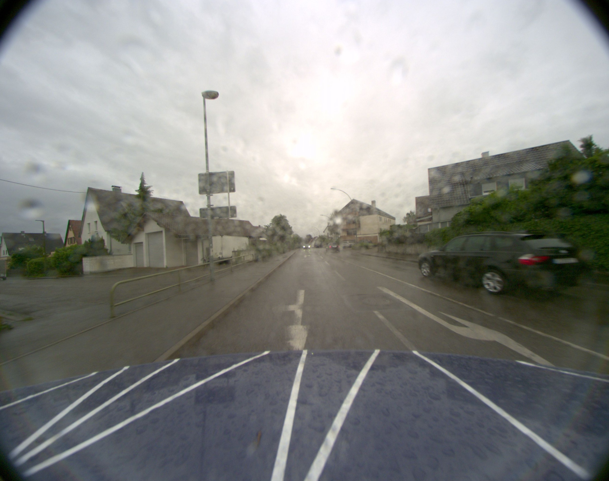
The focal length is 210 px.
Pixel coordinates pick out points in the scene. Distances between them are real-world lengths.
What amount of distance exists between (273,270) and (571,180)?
41.6ft

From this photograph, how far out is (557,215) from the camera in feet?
26.5

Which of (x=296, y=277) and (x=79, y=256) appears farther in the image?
(x=79, y=256)

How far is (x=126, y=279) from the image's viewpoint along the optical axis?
14.3m

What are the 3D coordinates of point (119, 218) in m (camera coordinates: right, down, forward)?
(-20.57, -2.71, 23.62)

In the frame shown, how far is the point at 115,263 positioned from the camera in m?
21.2

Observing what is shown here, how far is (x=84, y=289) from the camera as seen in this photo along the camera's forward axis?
10.5 m

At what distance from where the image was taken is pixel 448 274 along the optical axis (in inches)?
284

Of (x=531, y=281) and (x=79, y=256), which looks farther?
(x=79, y=256)

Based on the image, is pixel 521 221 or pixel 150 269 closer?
pixel 521 221

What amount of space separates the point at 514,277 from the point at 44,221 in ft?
126

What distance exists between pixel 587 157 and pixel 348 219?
44645mm

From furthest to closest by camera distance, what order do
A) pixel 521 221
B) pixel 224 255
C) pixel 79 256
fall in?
pixel 79 256 > pixel 224 255 > pixel 521 221

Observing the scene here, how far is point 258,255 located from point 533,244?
55.4ft

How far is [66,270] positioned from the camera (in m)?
21.3

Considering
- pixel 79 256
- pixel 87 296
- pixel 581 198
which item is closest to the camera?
pixel 581 198

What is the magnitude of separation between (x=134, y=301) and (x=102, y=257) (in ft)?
63.9

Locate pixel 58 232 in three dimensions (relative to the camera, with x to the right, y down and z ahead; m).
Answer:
(-74.08, -2.98, 64.13)

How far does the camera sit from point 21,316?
6261 millimetres

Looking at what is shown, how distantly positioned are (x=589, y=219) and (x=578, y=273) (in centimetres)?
543

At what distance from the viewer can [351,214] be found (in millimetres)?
50028

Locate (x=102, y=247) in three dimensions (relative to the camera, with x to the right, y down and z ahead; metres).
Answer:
(-19.67, 0.46, 20.67)

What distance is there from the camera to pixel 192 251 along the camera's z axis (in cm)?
1962
